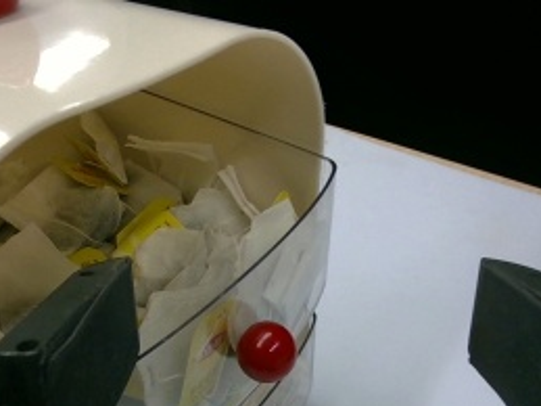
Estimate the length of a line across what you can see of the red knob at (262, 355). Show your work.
Real size ≈ 1.9 cm
Edge pixels: (246, 372), (287, 331)
Apparent size = sqrt((287 - 246)^2 + (372 - 331)^2) = 58 px
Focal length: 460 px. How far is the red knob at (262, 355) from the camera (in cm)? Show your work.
Distance from the camera = focal length * real size / apparent size = 460 * 1.9 / 58 = 15.1 cm
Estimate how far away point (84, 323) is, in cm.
7.5
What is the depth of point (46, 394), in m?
0.06
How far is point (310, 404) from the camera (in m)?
0.27
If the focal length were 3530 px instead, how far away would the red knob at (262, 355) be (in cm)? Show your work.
Distance from the camera = focal length * real size / apparent size = 3530 * 1.9 / 58 = 115.6 cm
